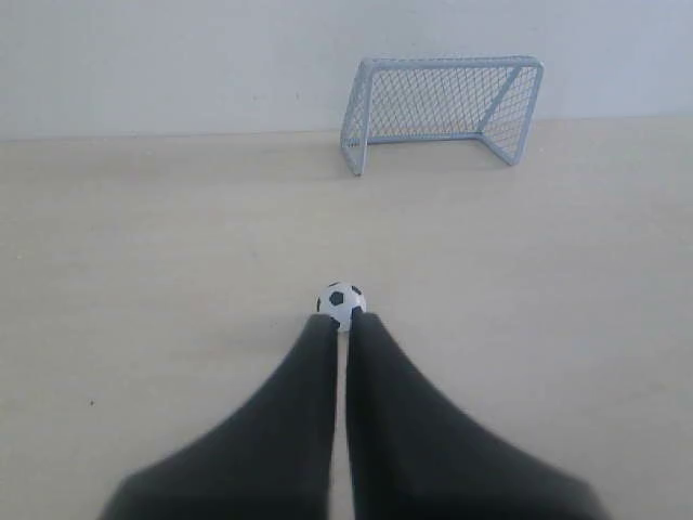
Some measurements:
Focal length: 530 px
Input: How far is the soccer ball laterally from where the fingertips are? Answer in centimeters.
Output: 0.4 left
Input: Give the along-axis distance from the fingertip plane to the soccer ball. Answer in centimeters. Just the number.
Output: 22.5
